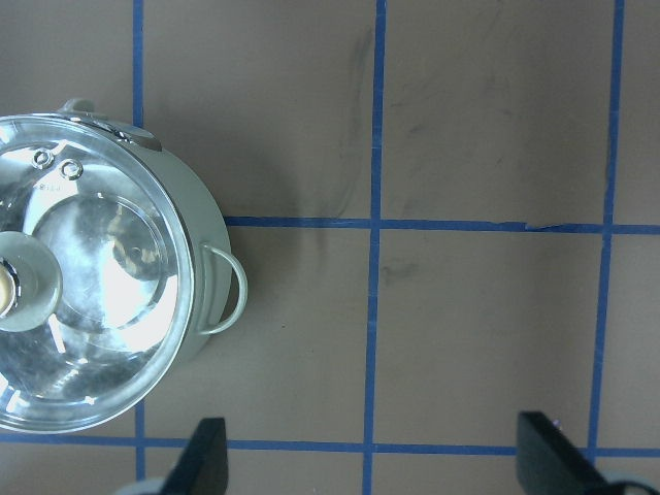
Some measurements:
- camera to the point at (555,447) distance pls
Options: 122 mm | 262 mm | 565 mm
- 122 mm
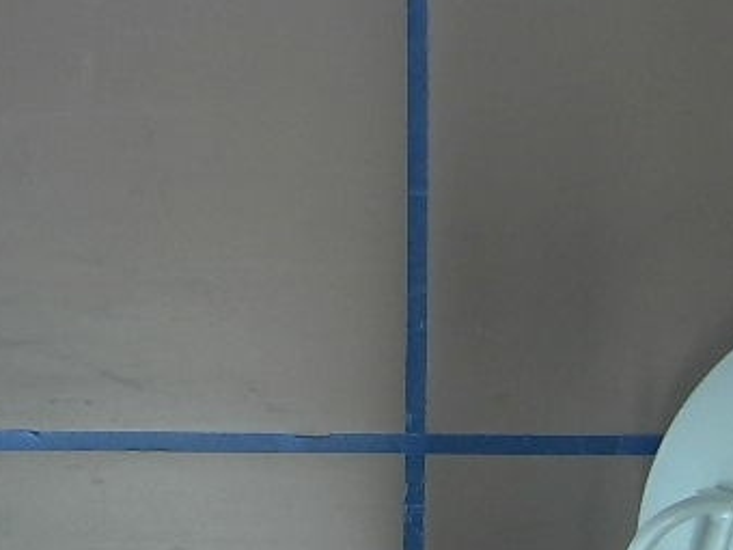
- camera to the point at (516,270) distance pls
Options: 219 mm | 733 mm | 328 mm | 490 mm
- 490 mm
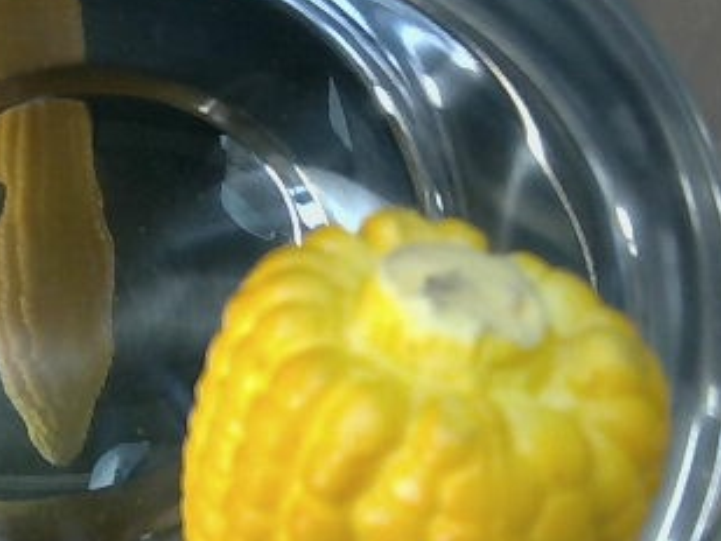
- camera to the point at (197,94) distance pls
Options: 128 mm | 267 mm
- 267 mm
